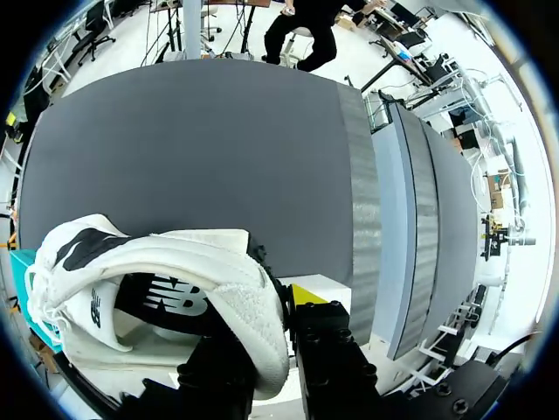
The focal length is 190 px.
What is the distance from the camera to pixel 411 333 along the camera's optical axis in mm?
593

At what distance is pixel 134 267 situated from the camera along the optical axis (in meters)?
0.062

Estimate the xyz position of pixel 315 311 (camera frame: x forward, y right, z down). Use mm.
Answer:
(84, 19, 50)

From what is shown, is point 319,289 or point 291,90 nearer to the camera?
point 319,289

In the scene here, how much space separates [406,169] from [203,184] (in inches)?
31.41

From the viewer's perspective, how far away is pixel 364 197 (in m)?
0.526

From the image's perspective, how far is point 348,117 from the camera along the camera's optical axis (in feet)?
1.782

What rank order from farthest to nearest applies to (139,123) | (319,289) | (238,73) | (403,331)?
(403,331)
(238,73)
(139,123)
(319,289)

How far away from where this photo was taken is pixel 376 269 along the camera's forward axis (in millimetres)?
522

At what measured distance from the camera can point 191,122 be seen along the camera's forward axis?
15.97 inches

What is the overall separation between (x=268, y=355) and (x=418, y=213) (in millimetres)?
827

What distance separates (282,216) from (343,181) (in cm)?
21.5

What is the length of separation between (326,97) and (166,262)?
2.166 feet

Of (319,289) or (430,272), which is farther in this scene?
(430,272)

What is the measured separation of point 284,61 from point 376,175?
1.567 metres

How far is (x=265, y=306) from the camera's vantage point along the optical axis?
0.071 metres

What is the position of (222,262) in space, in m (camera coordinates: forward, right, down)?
(0.075, -0.024, 0.021)

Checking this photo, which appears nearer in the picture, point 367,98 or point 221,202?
point 221,202

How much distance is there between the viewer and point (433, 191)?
26.54 inches

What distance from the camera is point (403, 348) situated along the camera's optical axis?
577mm

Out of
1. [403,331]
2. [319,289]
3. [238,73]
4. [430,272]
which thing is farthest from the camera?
[430,272]

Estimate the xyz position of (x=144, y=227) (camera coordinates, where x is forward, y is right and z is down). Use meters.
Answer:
(0.359, -0.320, 0.030)

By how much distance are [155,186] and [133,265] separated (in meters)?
0.399
